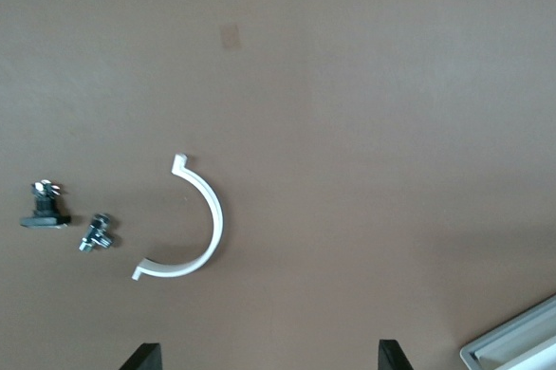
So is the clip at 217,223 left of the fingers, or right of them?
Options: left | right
left
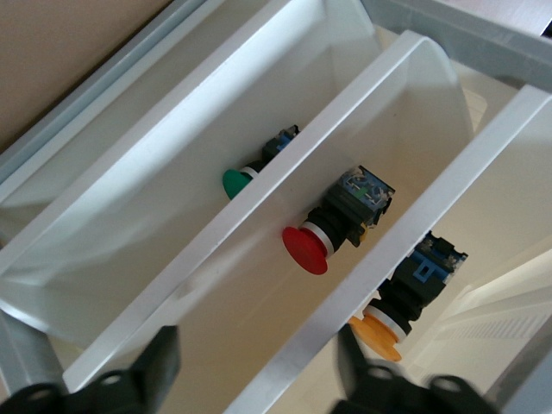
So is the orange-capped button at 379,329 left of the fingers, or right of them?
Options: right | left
right
